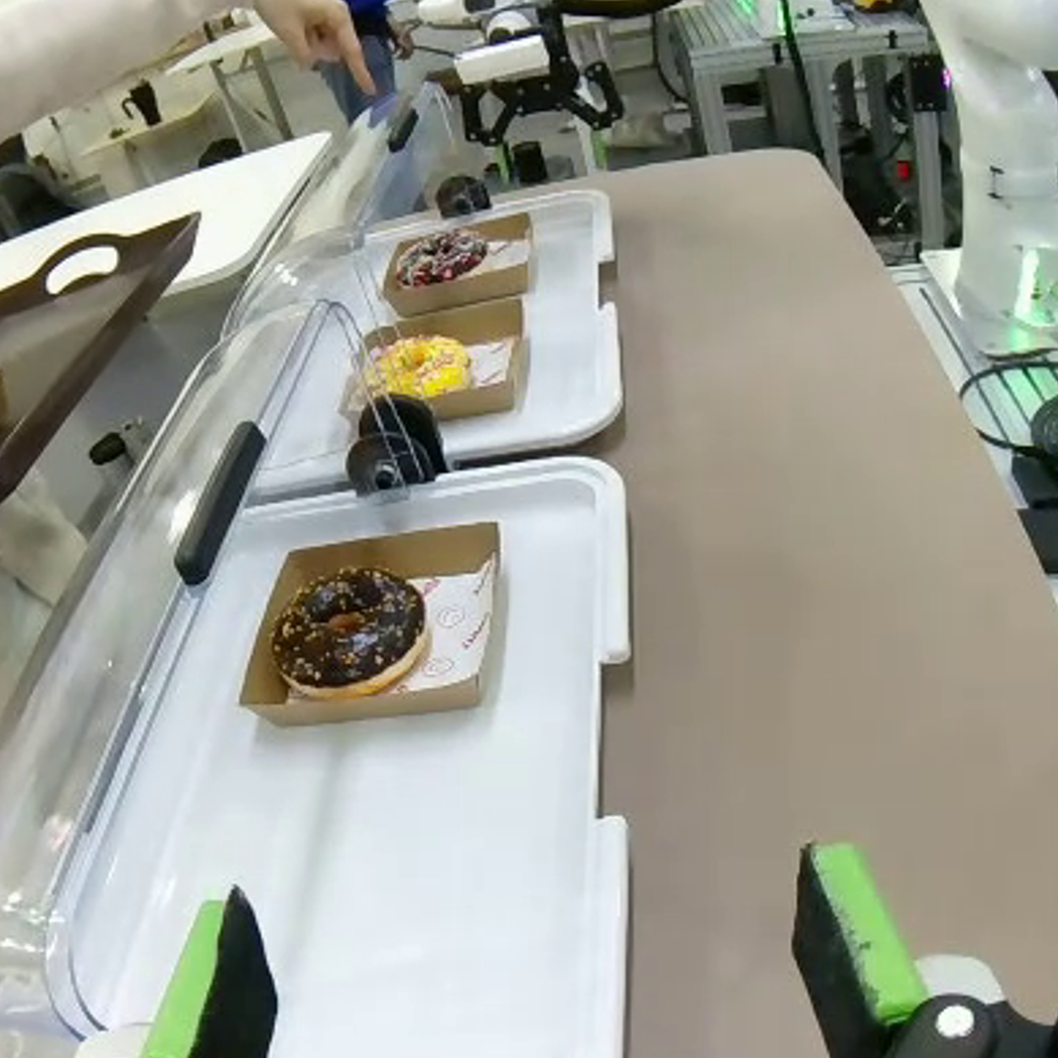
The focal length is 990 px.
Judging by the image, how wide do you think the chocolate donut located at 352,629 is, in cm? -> Roughly 9.2 centimeters.
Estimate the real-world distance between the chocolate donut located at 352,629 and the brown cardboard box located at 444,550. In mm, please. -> approx 83 millimeters
